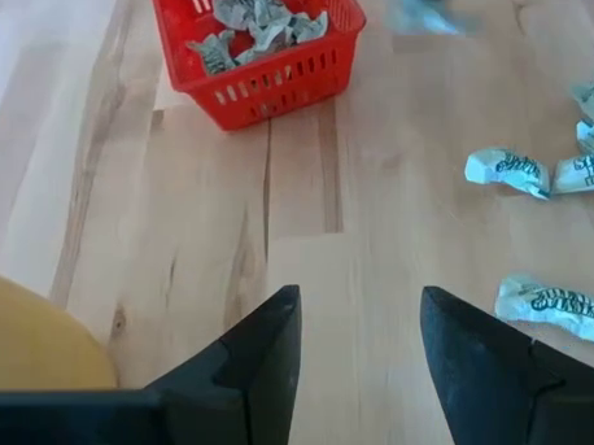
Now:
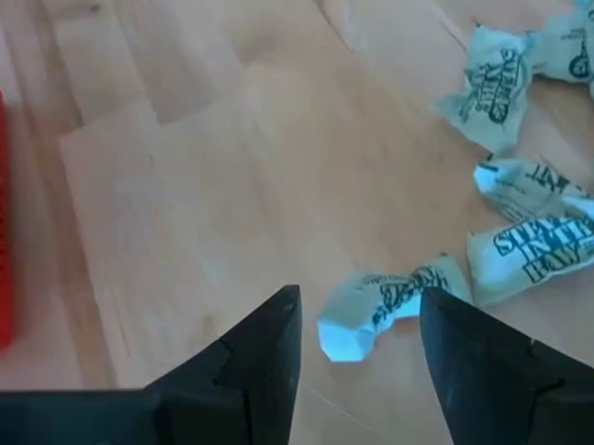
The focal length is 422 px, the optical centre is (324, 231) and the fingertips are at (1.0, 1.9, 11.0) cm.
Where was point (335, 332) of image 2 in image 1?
[475, 164]
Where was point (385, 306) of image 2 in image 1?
[504, 162]
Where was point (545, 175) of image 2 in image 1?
out of view
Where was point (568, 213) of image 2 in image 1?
out of view
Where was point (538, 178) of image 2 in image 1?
out of view
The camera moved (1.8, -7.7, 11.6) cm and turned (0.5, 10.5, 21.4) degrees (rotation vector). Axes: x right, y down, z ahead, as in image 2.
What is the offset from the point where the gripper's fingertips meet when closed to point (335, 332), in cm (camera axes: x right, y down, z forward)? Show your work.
Same point in image 1: (475, 164)
Lens distortion: small
With the camera's turn undone = (475, 164) rotated by (-0.5, -10.5, -21.4) degrees = (362, 136)
Disparity in y = 136 - 332 = -196 px
Pixels from centre = 136 - 231 = -95 px
Depth = (focal length * move down - pixels from centre * move ahead) / disparity = (422 * (-7.7) - (-95) * 11.6) / (-196) = (-3249.4 - (-1102)) / (-196) = -2147.4 / (-196) = 11.0 cm
Right of the camera = (x - centre x) * depth / focal length = (335 - 324) * 11.0 / 422 = 0.3 cm
Down from the camera = (y - centre y) * depth / focal length = (332 - 231) * 11.0 / 422 = 2.6 cm
From the fingertips = (right, down, depth) - fingertips = (0.3, 2.6, 11.0) - (1.0, 1.9, 11.0) = (-0.7, 0.7, 0.0) cm
Would the fingertips close on that exact spot? yes
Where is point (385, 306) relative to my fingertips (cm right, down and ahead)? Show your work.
Same point in image 1: (504, 162)
Lens distortion: small
With the camera's turn undone = (504, 162) rotated by (-0.5, -10.5, -21.4) degrees = (386, 125)
Disparity in y = 125 - 306 = -181 px
Pixels from centre = 125 - 231 = -106 px
Depth = (focal length * move down - pixels from centre * move ahead) / disparity = (422 * (-7.7) - (-106) * 11.6) / (-181) = (-3249.4 - (-1229.6)) / (-181) = -2019.8 / (-181) = 11.2 cm
Right of the camera = (x - centre x) * depth / focal length = (385 - 324) * 11.2 / 422 = 1.6 cm
Down from the camera = (y - centre y) * depth / focal length = (306 - 231) * 11.2 / 422 = 2.0 cm
From the fingertips = (right, down, depth) - fingertips = (1.6, 2.0, 11.2) - (1.0, 1.9, 11.0) = (0.6, 0.1, 0.2) cm
Would the fingertips close on that exact spot? yes
